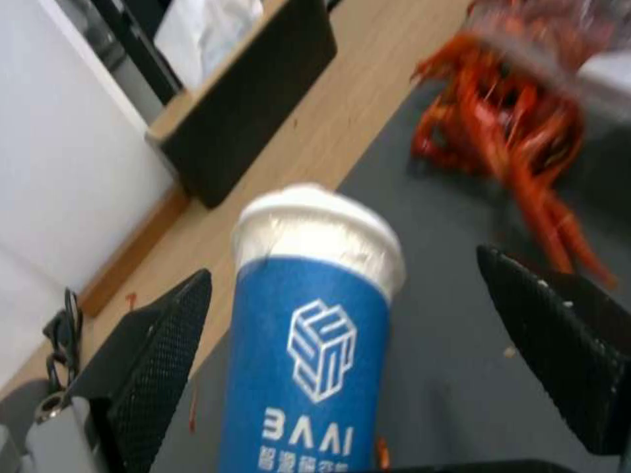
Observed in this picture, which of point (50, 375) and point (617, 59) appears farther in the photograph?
point (50, 375)

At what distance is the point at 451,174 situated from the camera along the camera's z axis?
226mm

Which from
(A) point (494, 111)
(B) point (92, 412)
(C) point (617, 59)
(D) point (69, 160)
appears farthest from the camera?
(D) point (69, 160)

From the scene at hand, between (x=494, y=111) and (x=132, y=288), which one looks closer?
(x=494, y=111)

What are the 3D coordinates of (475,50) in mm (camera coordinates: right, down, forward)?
(111, -97, 224)

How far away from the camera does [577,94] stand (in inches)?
6.61

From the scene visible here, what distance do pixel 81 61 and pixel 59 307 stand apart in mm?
229

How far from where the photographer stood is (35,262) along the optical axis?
0.348 m

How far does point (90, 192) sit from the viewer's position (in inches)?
13.43

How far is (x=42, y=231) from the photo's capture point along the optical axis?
33.4 centimetres

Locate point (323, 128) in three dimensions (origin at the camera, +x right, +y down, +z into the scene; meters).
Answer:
(0.008, -0.083, 0.335)

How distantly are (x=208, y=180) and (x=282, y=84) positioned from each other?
0.372 feet

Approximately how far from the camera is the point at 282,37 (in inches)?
13.39

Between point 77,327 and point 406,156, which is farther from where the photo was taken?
point 77,327

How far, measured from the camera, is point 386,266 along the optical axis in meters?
0.129

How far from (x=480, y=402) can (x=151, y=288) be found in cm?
32.9

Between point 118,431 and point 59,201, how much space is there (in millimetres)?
348

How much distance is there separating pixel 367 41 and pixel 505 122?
22.2 centimetres

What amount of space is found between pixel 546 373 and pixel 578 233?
100 mm

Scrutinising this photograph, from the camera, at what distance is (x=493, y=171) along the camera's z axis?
0.649ft

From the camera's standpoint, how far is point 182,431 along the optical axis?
0.237m

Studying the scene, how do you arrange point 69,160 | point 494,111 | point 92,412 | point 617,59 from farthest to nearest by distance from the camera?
point 69,160 > point 494,111 > point 617,59 > point 92,412

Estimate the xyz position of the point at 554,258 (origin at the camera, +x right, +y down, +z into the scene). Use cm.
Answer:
(12.2, 0.9, 16.3)
